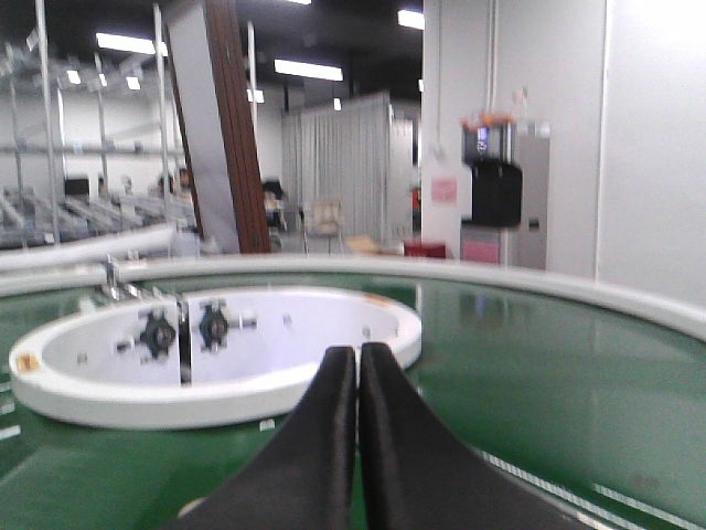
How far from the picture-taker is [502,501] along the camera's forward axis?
0.062 meters

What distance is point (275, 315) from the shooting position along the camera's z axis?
1.178 metres

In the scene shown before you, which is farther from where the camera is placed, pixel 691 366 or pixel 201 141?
pixel 201 141

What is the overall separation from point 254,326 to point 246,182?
3.469 feet

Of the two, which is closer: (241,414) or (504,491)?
(504,491)

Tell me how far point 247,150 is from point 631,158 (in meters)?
2.367

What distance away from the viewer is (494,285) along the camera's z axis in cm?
148.0

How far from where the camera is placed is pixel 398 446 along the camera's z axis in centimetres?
7.7

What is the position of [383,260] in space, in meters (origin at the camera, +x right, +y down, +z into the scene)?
(0.092, 0.040, 1.720)

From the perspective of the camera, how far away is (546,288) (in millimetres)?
1366

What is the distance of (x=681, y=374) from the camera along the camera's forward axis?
2.596ft

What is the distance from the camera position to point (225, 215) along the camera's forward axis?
87.83 inches

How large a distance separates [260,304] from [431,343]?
41.2 centimetres

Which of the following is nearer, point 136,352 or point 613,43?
point 136,352

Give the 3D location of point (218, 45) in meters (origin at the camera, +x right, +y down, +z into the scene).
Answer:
(-0.499, -0.744, 2.019)

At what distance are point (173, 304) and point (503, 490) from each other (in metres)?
1.098

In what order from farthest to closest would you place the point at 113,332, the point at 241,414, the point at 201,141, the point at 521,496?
the point at 201,141 → the point at 113,332 → the point at 241,414 → the point at 521,496

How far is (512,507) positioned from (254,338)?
1.143m

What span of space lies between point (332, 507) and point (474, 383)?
741 millimetres

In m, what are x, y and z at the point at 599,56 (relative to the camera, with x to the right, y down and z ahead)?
(1.501, -1.169, 3.372)

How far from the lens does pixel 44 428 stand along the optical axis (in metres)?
0.624

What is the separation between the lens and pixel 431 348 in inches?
36.38

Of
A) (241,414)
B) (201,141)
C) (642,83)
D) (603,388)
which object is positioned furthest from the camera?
(642,83)
